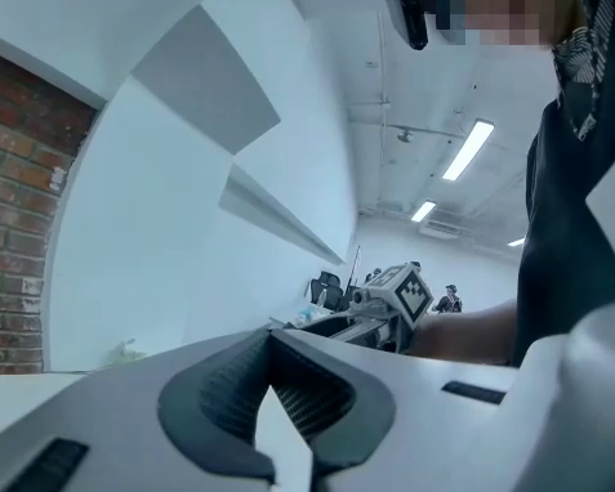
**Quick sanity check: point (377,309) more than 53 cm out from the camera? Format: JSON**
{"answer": false}

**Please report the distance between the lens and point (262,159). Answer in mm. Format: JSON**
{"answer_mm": 749}

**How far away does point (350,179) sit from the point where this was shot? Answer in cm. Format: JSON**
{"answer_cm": 285.5}

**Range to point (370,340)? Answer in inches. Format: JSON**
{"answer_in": 9.1}

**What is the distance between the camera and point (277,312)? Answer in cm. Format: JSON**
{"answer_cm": 175.8}

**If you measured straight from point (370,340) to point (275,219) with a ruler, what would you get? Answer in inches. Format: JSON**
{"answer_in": 45.6}

